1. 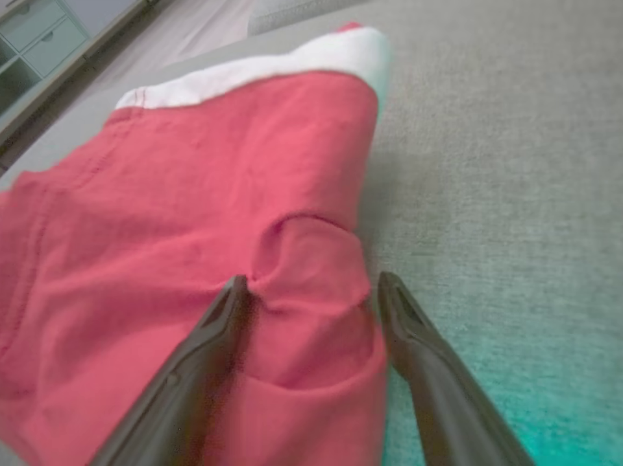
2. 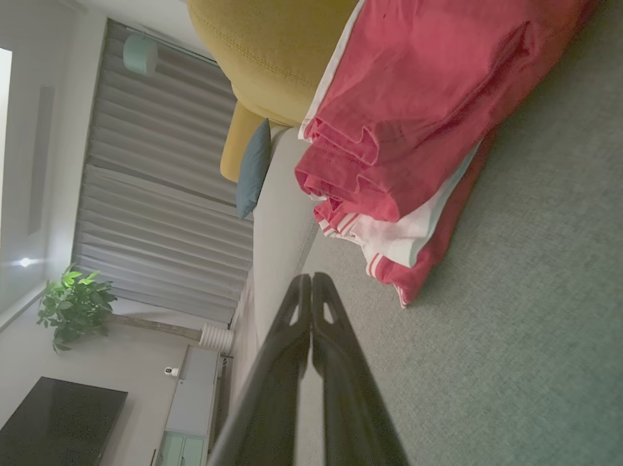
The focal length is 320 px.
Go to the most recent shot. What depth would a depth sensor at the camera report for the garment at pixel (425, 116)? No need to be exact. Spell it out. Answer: Seventeen centimetres
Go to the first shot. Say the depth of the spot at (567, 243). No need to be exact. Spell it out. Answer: Nine centimetres
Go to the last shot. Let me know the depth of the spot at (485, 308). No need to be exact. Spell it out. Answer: Sixteen centimetres
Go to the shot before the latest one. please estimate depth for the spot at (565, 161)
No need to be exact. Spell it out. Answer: Ten centimetres
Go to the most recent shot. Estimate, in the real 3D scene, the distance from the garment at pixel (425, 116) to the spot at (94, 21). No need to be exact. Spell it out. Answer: Four hundred twenty-five centimetres
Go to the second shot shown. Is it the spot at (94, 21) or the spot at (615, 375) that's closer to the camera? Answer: The spot at (615, 375)
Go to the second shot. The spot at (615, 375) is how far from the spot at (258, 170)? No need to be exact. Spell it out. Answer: One hundred seventy-five centimetres
